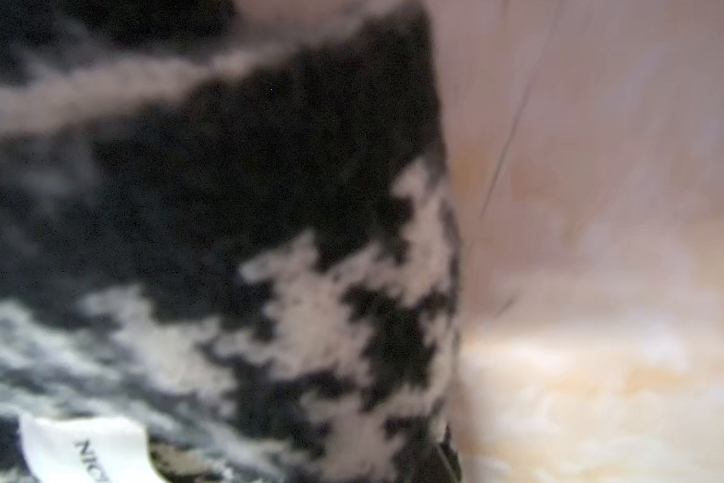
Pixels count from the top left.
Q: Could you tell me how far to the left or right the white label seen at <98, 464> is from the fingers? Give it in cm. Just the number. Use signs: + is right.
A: -6.5
